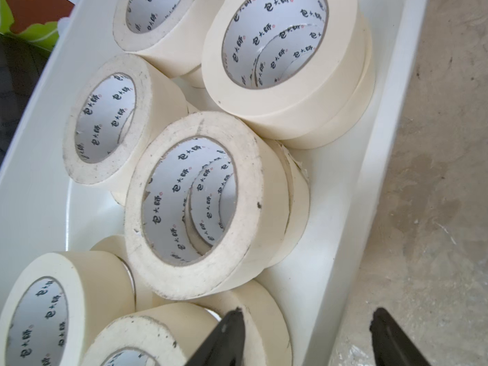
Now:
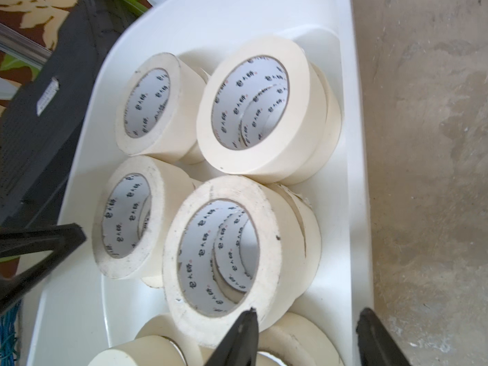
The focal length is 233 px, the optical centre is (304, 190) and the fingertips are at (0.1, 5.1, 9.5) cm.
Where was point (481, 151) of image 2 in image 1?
[435, 249]
